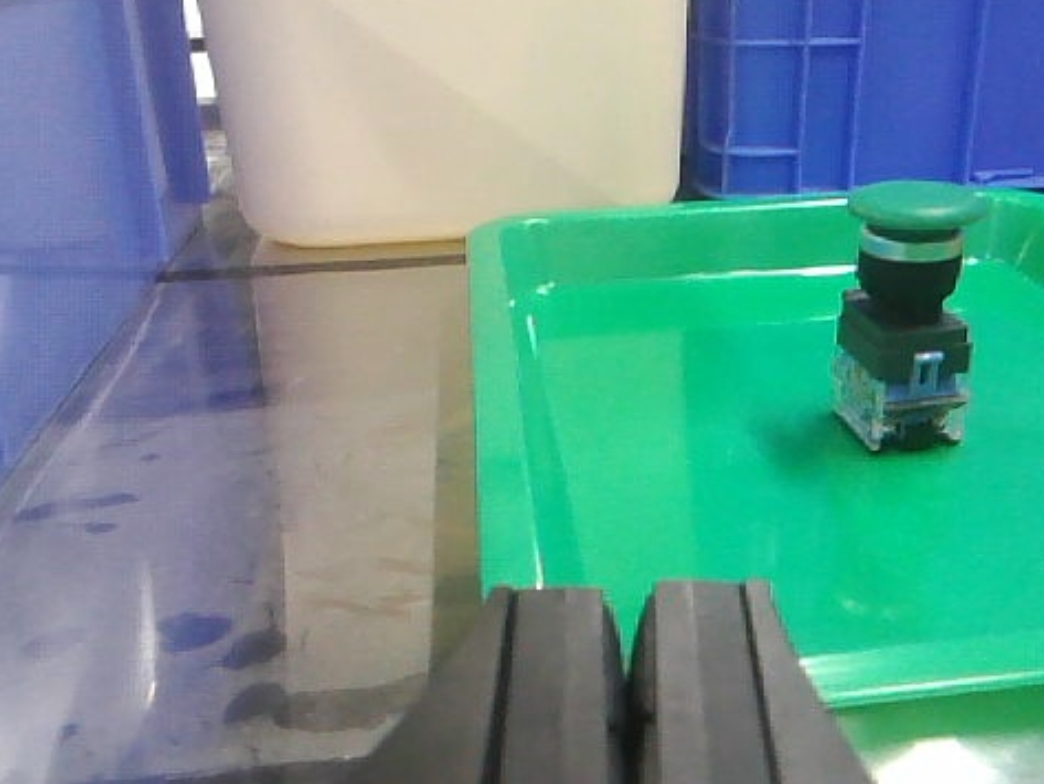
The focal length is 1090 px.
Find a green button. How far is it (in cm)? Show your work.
Pixel: (903, 210)
Endpoints: (850, 212), (987, 212)
Apparent span = 987 - 850 = 137 px
Real span ≈ 3.7 cm
Distance = focal length * real span / apparent span = 1090 * 3.7 / 137 = 29.4 cm
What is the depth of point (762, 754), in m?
0.085
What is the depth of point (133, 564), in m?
0.286
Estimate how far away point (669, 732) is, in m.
0.088
